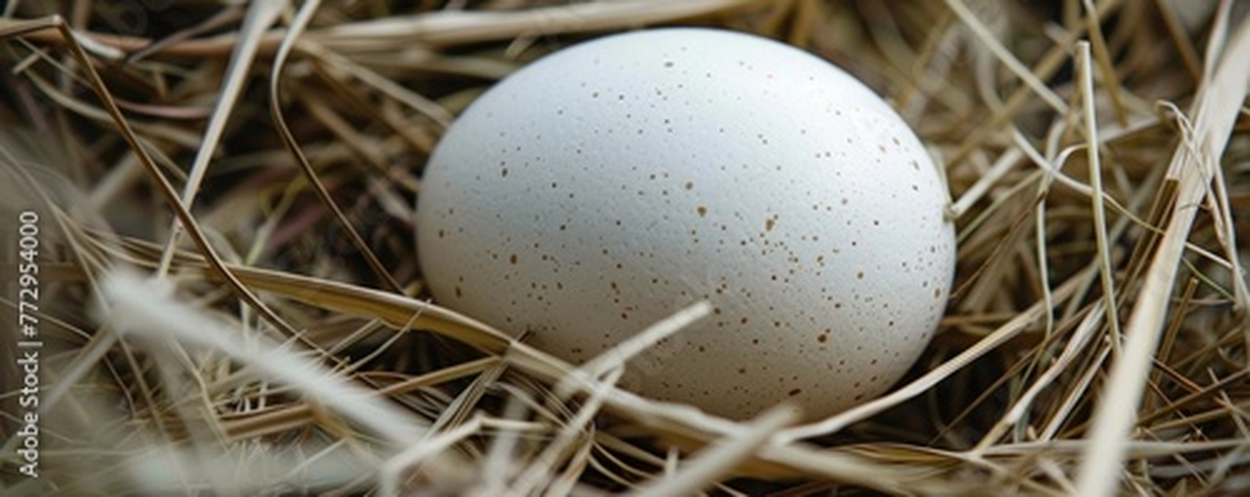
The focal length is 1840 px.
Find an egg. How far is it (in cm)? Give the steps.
Pixel: (693, 218)
Endpoints: (428, 168), (953, 263)
Size in the image = √((953 − 428)² + (263 − 168)²) = 534 px
Actual size ≈ 5.5 cm
Distance from the camera = focal length × actual size / size in the image = 1840 × 5.5 / 534 = 19.0 cm
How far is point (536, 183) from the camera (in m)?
0.19
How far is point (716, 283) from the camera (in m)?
0.18
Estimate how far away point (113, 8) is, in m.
0.24
